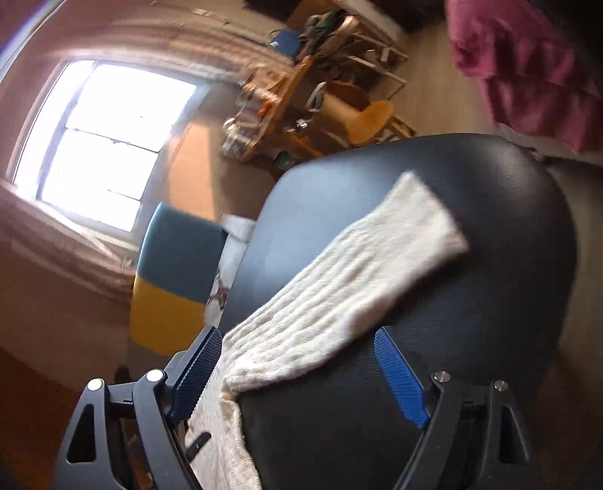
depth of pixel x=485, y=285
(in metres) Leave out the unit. 0.100
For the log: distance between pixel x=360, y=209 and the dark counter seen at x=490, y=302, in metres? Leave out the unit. 0.157
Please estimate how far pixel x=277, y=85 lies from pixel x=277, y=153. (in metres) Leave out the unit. 0.414
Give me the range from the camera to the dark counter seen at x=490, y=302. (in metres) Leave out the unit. 0.095
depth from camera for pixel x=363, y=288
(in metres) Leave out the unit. 0.190
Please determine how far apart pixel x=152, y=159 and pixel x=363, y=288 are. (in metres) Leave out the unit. 1.438
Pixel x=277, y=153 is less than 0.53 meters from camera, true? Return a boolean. False
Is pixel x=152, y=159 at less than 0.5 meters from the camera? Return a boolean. False
